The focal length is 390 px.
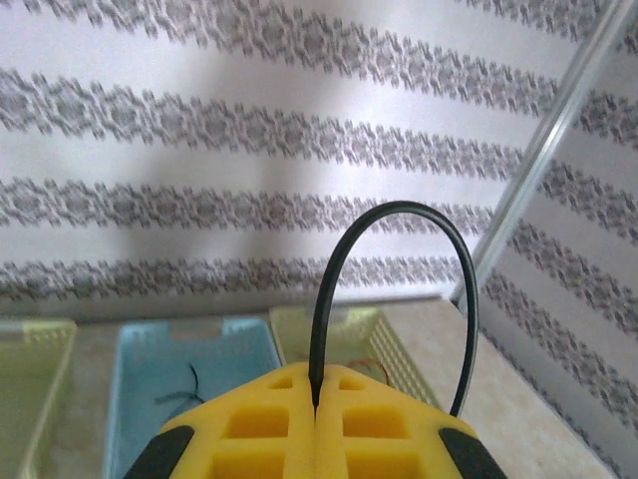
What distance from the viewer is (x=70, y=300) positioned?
0.622m

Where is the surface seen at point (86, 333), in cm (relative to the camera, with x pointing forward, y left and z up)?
(61.2, 35.6, -14.3)

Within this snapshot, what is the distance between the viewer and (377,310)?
0.702 metres

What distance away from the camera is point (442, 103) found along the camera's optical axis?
0.669m

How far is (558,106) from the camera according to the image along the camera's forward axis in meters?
0.746

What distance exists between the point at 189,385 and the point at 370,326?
1.062 ft

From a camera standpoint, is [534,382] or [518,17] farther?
[534,382]

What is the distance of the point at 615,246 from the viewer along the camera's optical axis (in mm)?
677

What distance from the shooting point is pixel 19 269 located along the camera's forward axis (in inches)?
22.35

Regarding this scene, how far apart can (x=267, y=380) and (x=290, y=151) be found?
0.569 metres

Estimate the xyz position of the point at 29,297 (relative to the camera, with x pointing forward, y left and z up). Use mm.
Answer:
(596, 435, -84)

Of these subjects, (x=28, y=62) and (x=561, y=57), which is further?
(x=561, y=57)

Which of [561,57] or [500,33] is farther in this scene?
[561,57]

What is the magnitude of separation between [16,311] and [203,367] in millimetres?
303

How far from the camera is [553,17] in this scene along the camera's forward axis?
65.2 centimetres

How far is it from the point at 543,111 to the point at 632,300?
1.246 ft

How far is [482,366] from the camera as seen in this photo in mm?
764

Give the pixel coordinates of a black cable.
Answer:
[401, 207]
